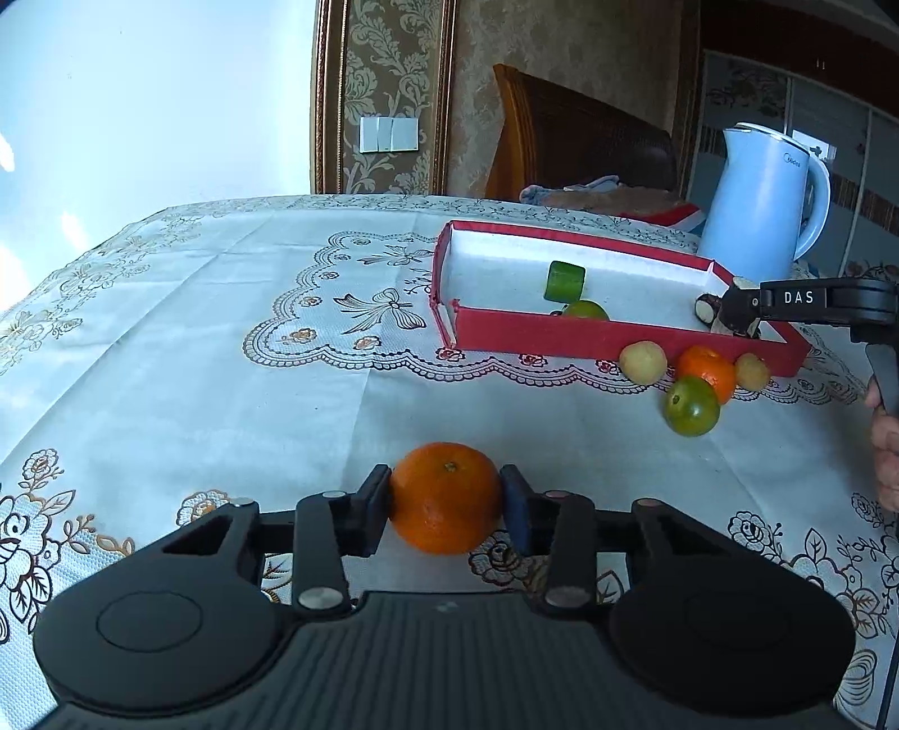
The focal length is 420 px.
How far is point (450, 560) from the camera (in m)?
0.15
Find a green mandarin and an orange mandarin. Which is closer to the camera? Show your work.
Green mandarin: pixel (691, 406), depth ≈ 20.4 cm
Orange mandarin: pixel (444, 506), depth ≈ 12.6 cm
Compare the depths: 12.6 < 20.4
Closer to the camera: orange mandarin
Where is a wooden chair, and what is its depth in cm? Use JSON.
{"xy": [562, 135], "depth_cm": 130.1}
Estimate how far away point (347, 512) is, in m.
0.10
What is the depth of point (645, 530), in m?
0.08
